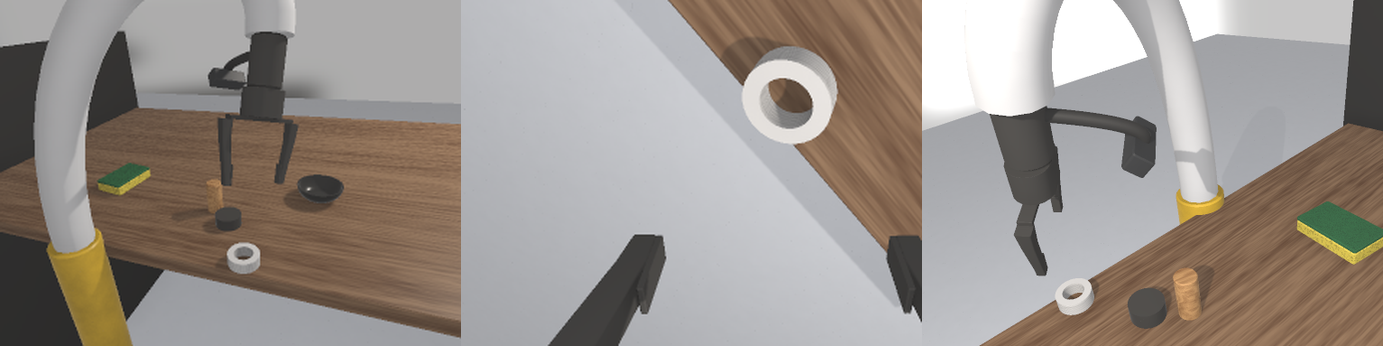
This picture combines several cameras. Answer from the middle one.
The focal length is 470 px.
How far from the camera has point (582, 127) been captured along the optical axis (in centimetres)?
172.8

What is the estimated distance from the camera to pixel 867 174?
29.4cm

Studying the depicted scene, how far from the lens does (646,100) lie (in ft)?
5.058

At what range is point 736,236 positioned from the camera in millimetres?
1751

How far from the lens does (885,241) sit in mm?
320

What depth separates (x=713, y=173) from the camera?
5.277ft

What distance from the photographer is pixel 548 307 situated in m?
2.653

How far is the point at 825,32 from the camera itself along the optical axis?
0.835 ft

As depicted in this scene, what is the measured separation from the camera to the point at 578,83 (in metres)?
1.613
